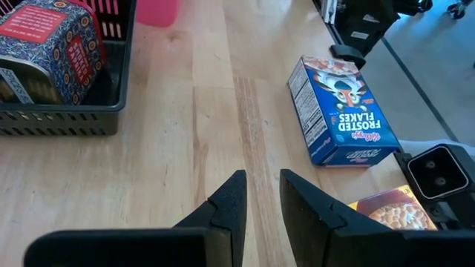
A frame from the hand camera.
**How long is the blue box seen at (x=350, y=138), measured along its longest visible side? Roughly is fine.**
It measures roughly 124 millimeters.

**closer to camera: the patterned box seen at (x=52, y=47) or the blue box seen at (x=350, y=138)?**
Looks like the patterned box.

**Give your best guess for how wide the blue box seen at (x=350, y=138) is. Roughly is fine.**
It measures about 81 millimeters.

